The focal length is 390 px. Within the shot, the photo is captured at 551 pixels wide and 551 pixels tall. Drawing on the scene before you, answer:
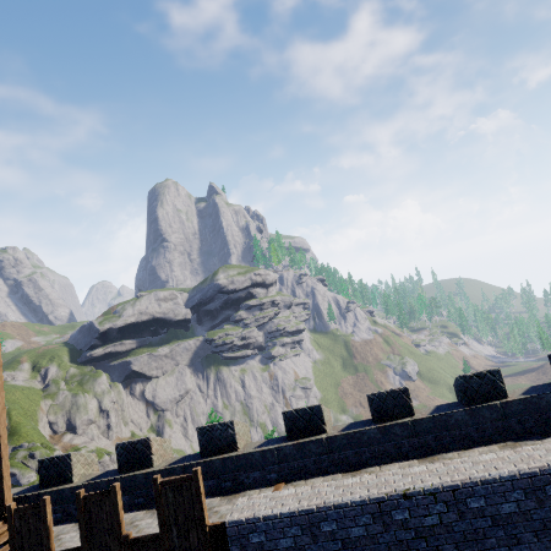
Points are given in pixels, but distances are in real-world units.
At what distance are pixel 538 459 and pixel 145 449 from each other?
11853 mm

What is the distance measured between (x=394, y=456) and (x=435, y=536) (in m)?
4.15

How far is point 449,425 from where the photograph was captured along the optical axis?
1187cm

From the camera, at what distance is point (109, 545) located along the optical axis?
34.1ft

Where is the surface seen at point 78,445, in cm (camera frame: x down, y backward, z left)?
(2798, -7344, 3221)

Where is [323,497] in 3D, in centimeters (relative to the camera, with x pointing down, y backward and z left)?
(474, -896, -113)

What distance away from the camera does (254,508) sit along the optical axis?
940 centimetres

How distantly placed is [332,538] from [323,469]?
13.5ft

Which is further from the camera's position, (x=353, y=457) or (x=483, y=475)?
(x=353, y=457)

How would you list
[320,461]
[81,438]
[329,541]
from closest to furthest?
1. [329,541]
2. [320,461]
3. [81,438]

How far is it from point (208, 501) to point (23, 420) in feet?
220

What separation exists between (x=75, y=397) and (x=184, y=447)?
22.6 meters

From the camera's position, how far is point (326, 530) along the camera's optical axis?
869cm

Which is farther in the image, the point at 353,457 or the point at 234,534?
the point at 353,457

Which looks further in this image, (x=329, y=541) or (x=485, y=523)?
(x=329, y=541)

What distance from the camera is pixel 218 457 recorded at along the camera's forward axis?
13602 millimetres

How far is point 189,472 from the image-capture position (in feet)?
45.2

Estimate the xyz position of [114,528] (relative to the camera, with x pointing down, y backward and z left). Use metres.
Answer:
(5.86, -10.39, 3.66)

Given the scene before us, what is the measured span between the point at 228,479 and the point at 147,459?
2.98 meters

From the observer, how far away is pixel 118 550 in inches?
405

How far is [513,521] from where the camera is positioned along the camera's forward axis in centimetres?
774

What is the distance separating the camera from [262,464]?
43.2 ft

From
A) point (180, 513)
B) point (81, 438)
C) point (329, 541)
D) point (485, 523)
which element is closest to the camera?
point (485, 523)
